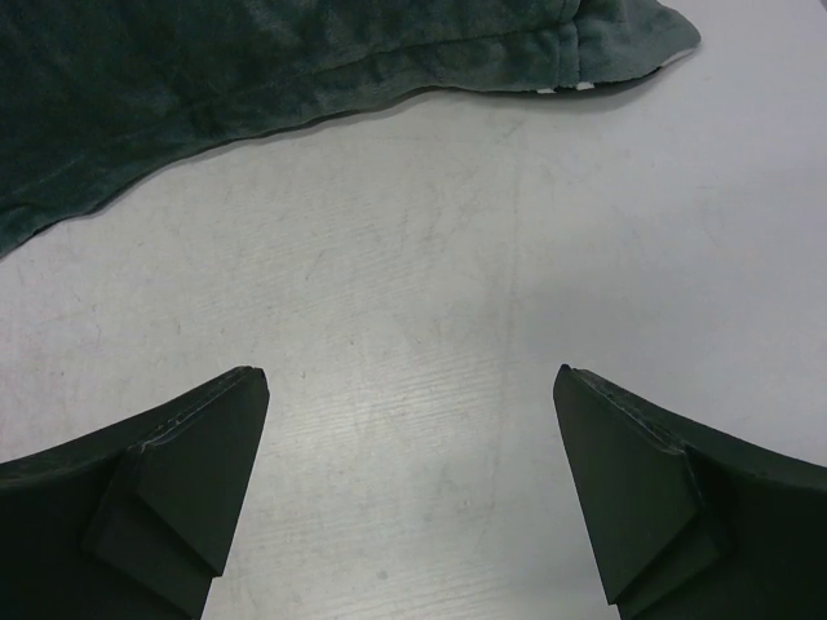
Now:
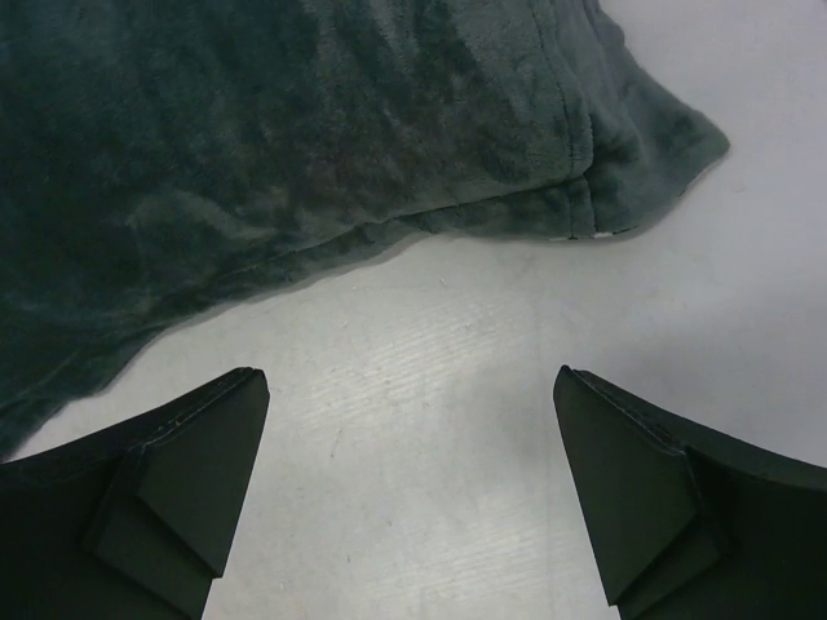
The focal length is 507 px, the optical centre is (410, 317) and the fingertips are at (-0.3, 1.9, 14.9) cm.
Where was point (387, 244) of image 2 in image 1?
[393, 88]
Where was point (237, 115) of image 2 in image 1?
out of view
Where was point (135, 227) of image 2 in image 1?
out of view
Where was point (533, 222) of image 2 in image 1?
[525, 67]
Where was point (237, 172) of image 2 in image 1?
out of view
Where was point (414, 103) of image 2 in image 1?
out of view
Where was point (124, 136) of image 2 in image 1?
out of view
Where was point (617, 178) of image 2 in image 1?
[601, 30]
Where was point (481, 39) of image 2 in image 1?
out of view
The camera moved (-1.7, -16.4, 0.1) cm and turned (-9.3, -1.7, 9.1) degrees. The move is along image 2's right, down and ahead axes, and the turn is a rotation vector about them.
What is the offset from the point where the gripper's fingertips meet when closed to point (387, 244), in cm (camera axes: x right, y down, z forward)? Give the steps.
Same point in image 1: (393, 88)
Lens distortion: small
Without the rotation = (393, 88) rotated by (9.3, 1.7, -9.1) degrees = (361, -14)
Shift in y = -14 - 244 = -258 px
Pixels from centre = -14 - 317 = -331 px
Depth = (focal length · move down - pixels from centre · move ahead) / shift = (507 · (-16.4) - (-331) · 0.1) / (-258) = (-8314.8 - (-33.1)) / (-258) = -8281.7 / (-258) = 32.1 cm
Right of the camera = (x - centre x) · depth / focal length = (387 - 410) · 32.1 / 507 = -1.5 cm
Down from the camera = (y - centre y) · depth / focal length = (244 - 317) · 32.1 / 507 = -4.6 cm
From the fingertips = (right, down, depth) - fingertips = (-1.5, -4.6, 32.1) - (-0.3, 1.9, 14.9) = (-1.2, -6.5, 17.2) cm
Between the fingers? no
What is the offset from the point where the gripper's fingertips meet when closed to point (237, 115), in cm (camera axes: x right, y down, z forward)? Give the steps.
Same point in image 1: out of view, so can't triangulate
Estimated depth ≈ 21.7 cm
Right of the camera ≈ -7.6 cm
Down from the camera ≈ -8.8 cm
From the fingertips = (right, down, depth) - fingertips = (-7.6, -8.8, 21.7) - (-0.3, 1.9, 14.9) = (-7.3, -10.7, 6.8) cm
Between the fingers? no
